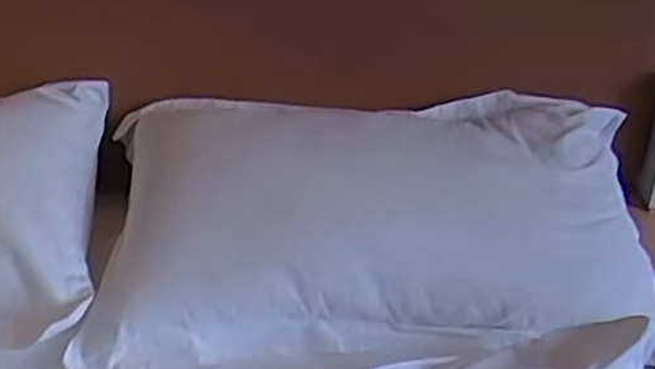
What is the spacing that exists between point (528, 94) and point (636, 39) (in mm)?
169

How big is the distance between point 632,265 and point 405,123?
0.375m

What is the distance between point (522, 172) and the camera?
1.137m

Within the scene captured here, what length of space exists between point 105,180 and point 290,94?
1.099 feet

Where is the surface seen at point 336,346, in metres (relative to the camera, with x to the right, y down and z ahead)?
(0.011, 0.210, 1.053)

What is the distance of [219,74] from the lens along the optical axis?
1.209 meters

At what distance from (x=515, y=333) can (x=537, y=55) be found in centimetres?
38.8

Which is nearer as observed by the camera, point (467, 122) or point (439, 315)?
point (439, 315)

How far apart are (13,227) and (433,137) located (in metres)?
0.603

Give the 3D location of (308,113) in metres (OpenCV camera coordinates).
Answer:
(-0.030, -0.108, 1.238)

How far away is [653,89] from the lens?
1263 mm

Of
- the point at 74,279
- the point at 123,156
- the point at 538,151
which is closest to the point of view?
the point at 74,279

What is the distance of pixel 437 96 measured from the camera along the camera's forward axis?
1.218 metres

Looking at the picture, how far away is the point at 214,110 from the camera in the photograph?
4.083ft

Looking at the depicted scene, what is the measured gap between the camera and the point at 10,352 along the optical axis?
99.3cm

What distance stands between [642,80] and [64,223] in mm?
875

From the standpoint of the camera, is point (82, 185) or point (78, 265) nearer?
point (78, 265)

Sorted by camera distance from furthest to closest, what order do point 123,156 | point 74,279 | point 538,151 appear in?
point 123,156
point 538,151
point 74,279

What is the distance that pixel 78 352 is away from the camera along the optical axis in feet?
3.226

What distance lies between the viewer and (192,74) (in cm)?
120.7

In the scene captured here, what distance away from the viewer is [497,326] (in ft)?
3.436

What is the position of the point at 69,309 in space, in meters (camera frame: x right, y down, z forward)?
(-0.319, 0.155, 1.000)
